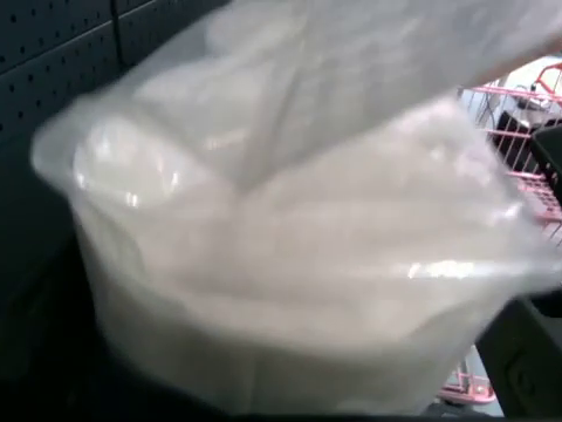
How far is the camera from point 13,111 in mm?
322

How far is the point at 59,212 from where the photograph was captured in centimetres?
26.6

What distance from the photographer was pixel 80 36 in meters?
0.391

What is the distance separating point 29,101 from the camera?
1.108 feet

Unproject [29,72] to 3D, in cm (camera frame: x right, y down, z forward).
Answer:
(-22.9, -12.6, 33.3)

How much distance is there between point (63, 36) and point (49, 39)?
20mm

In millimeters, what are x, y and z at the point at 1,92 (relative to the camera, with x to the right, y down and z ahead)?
(-236, -101, 307)

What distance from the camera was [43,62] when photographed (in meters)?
0.348

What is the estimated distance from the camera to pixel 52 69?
1.180 feet

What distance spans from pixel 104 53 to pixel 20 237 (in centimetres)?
28.1

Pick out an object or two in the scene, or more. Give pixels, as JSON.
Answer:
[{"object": "pink wire cart", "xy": [537, 111]}]

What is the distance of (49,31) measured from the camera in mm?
349

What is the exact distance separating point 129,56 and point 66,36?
118mm

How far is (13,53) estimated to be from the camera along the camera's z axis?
0.313 meters
